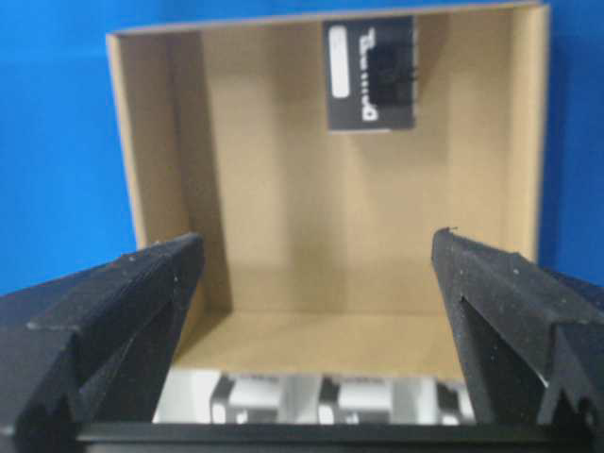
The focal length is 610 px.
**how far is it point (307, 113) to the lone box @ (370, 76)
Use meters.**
0.072 m.

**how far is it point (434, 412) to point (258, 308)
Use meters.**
0.143 m.

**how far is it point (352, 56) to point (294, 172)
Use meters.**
0.101 m.

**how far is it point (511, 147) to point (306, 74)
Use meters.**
0.133 m.

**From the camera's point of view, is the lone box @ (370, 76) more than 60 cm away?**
No.

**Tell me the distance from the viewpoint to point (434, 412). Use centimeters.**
42.5 cm.

